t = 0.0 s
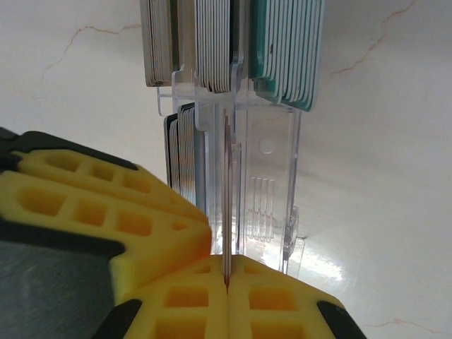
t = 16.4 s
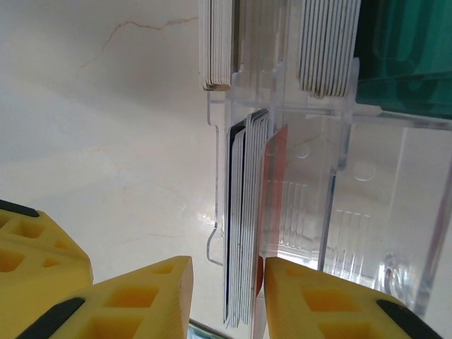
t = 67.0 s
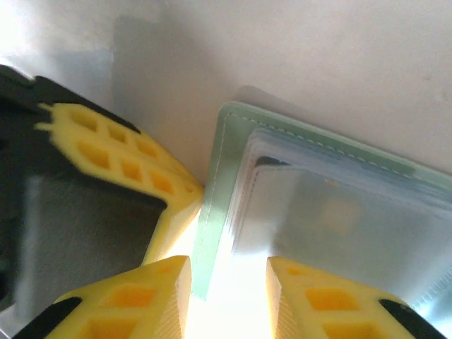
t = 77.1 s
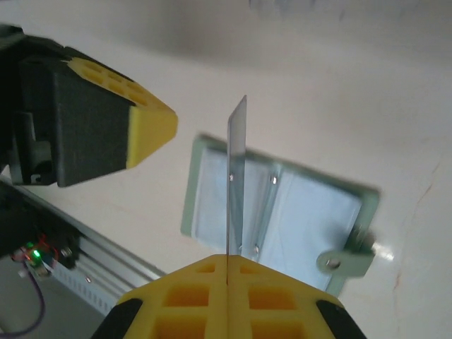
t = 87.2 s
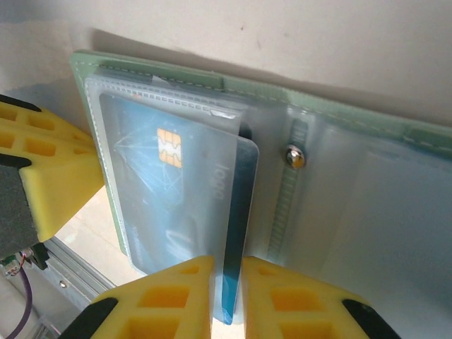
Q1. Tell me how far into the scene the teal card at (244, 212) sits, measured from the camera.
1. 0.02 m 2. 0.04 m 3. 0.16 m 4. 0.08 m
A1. 4. 0.08 m

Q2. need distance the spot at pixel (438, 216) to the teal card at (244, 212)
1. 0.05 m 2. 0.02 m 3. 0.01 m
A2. 1. 0.05 m

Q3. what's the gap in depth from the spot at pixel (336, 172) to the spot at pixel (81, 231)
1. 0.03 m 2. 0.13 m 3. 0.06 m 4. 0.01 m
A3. 2. 0.13 m

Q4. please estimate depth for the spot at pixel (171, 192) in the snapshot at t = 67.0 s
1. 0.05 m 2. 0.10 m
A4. 2. 0.10 m

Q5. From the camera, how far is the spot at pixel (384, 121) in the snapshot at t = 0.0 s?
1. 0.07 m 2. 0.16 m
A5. 2. 0.16 m

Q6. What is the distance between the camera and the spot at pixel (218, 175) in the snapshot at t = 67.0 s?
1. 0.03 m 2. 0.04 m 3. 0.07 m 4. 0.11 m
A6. 4. 0.11 m

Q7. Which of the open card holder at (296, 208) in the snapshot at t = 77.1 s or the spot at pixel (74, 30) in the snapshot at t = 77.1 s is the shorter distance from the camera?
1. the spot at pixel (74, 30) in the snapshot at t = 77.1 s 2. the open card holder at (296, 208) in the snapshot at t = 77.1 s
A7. 2. the open card holder at (296, 208) in the snapshot at t = 77.1 s

